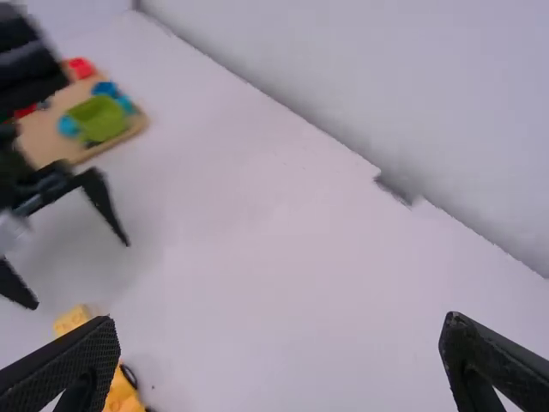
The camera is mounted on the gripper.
* **the wheel at x=129, y=373 approach depth from the jaw tips (millimetres):** 155
* **L/R offset from the fingertips to the wheel at x=129, y=373 (millimetres; positive means right):** -146
